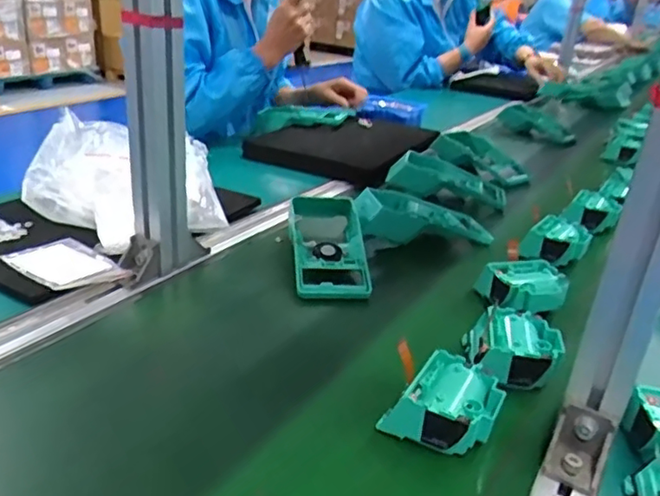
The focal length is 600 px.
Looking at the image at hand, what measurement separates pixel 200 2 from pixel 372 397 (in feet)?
2.998

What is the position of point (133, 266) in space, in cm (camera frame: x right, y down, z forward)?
(-20.8, 2.0, 64.0)

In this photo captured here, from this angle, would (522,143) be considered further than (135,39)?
Yes

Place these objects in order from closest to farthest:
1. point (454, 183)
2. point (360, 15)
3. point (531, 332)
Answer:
point (531, 332), point (454, 183), point (360, 15)

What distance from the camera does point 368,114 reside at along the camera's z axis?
1405 mm

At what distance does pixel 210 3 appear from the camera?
114.9cm

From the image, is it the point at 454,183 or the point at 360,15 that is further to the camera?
the point at 360,15

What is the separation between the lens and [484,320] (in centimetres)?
56.3

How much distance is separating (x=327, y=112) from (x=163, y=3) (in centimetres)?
72.0

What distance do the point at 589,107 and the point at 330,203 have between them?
1.483m

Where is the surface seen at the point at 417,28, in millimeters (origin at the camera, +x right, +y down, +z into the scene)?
(281, -709, 1946)

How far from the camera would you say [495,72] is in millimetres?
2315

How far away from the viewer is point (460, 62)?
2128mm

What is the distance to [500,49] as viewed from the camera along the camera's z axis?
2209 millimetres

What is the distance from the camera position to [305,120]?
1.216 meters

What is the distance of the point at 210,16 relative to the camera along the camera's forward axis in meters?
1.155

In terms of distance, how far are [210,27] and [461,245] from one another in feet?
2.201

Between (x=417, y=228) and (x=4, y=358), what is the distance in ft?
1.616

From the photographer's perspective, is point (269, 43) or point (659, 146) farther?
point (269, 43)

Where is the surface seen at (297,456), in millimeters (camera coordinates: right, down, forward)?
(-24, 152, 439)

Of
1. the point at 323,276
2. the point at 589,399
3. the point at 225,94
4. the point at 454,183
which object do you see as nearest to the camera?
the point at 589,399

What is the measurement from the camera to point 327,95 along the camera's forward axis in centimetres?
128.7
